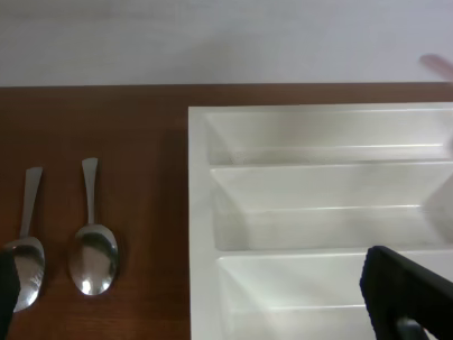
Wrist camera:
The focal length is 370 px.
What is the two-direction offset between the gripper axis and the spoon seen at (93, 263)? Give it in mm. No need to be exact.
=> 80 to the left; 146 down
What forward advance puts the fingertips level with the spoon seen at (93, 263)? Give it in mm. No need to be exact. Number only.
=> 147
